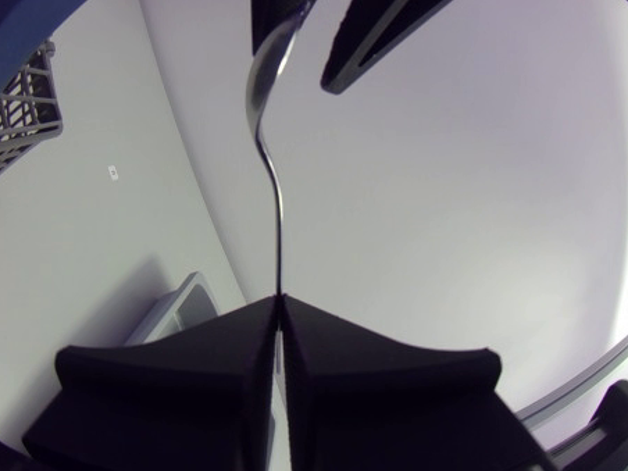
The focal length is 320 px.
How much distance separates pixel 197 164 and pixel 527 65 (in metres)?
0.764

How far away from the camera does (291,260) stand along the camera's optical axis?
0.657 meters

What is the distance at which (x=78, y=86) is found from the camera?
264 mm

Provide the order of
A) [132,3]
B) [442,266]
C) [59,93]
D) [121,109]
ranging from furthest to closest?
[442,266] > [132,3] > [121,109] > [59,93]

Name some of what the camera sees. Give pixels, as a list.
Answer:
- silver spoon (273,167)

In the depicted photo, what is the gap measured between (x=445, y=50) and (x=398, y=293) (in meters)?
0.530

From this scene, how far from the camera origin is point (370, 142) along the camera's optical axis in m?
0.582

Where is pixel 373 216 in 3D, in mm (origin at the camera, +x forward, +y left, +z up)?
(628, -119, 38)

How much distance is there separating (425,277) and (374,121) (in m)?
0.353

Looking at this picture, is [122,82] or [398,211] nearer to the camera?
[122,82]

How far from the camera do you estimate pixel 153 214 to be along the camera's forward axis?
391mm

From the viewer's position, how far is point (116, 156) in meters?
0.327

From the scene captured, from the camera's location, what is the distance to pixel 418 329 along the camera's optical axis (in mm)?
719

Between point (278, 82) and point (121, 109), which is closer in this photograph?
point (121, 109)

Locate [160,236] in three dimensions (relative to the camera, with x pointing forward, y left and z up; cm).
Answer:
(39.5, 20.8, -0.3)

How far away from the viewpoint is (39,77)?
93mm

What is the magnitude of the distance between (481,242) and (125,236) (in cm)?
68.4

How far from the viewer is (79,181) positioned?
25.3 centimetres
